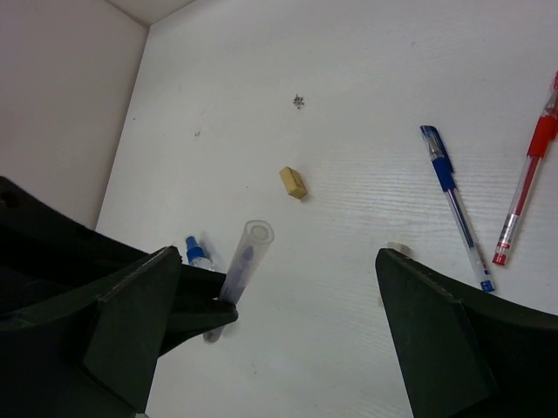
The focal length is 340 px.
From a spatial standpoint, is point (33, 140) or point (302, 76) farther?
point (33, 140)

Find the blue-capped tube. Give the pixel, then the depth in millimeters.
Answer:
(196, 252), 446 millimeters

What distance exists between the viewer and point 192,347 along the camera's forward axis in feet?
1.43

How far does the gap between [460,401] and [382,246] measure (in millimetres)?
234

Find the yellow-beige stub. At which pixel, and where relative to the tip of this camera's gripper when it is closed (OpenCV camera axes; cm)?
[293, 182], offset (1.8, -4.8, 21.9)

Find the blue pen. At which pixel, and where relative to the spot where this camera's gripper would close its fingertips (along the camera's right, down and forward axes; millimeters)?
(453, 205), offset (144, -23, 127)

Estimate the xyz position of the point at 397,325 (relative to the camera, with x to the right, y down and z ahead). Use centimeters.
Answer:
(4.3, 4.2, 12.2)

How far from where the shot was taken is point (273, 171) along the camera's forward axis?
419 millimetres

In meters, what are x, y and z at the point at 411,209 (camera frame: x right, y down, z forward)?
(0.118, 0.002, 0.301)

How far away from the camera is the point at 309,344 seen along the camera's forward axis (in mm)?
332

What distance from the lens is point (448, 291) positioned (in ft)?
0.30

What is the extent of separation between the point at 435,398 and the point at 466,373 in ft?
0.07

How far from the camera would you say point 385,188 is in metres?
0.32

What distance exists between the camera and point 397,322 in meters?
0.12

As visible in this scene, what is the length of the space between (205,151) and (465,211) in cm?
37.0

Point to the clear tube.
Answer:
[244, 262]

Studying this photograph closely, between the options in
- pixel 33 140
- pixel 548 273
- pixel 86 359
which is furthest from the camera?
pixel 33 140

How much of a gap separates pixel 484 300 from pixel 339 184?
0.27 meters

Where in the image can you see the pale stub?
(399, 248)

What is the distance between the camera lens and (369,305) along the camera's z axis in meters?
0.30

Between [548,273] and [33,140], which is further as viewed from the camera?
[33,140]

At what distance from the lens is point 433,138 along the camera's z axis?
0.972ft
